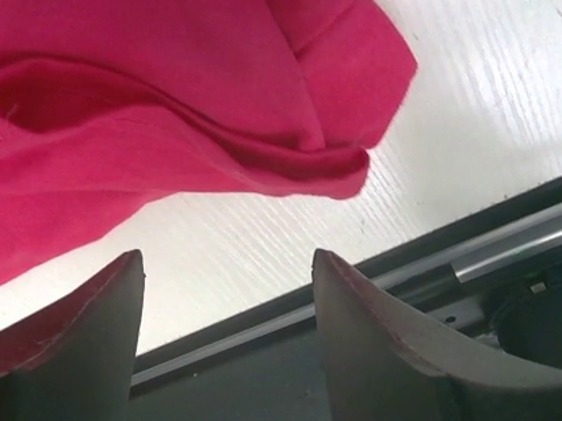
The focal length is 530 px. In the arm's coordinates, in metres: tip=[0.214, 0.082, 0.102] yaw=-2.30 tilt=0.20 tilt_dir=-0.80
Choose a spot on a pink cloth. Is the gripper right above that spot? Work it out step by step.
Pink cloth: at (42, 50)
Spot straight below the gripper: (225, 143)
Error right in the image: about -0.064 m
Error up in the image: about 0.031 m
Image right, in the arm's axes = (cos(yaw), sin(yaw)) = (cos(-2.30), sin(-2.30)) = (-0.666, -0.746)
Image up, in the arm's axes = (-sin(yaw), cos(yaw)) = (0.746, -0.666)
Move = error right * image right + error up * image up = -0.064 * (-0.666, -0.746) + 0.031 * (0.746, -0.666) = (0.066, 0.027) m
Goal = tip + move = (0.214, 0.082) + (0.066, 0.027) = (0.280, 0.109) m
Distance to move = sqrt(0.066^2 + 0.027^2) = 0.071 m
Lined up (within 0.02 m)? 0.071 >= 0.02, so no
